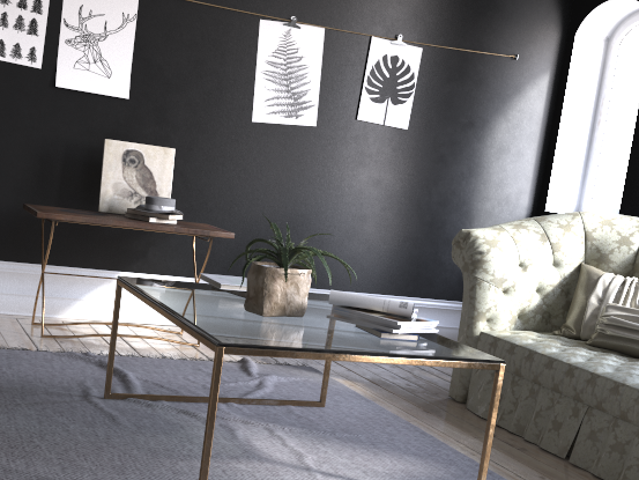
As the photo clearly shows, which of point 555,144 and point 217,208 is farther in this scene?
point 555,144

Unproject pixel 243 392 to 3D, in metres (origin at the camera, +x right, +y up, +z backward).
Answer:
(-0.38, -0.76, -5.07)

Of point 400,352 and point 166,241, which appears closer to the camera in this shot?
point 400,352

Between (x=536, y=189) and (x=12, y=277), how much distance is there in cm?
392

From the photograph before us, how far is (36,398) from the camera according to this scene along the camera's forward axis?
14.4ft

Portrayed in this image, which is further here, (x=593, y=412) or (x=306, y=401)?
(x=306, y=401)

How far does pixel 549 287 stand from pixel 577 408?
114 centimetres

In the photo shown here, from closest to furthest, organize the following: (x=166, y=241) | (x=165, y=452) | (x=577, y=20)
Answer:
1. (x=165, y=452)
2. (x=166, y=241)
3. (x=577, y=20)

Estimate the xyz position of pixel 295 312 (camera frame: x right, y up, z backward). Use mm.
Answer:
(-94, -284, -3981)

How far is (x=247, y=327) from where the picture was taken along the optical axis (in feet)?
11.8

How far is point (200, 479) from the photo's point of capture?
3.25 metres

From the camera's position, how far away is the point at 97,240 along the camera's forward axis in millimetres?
6571

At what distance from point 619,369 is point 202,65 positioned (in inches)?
134

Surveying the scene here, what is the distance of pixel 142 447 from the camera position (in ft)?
12.8

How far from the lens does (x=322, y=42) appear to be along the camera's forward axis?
23.1 ft

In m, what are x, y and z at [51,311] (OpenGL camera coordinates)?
(-1.70, -0.45, -6.46)

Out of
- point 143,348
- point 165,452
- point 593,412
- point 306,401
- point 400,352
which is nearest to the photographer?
point 400,352

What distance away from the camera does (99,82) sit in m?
6.45

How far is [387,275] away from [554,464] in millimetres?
3054

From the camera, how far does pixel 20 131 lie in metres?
6.31

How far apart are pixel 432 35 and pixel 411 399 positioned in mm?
2964

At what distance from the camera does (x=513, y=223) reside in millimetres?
5835

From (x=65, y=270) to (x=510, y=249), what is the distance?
2.80 metres
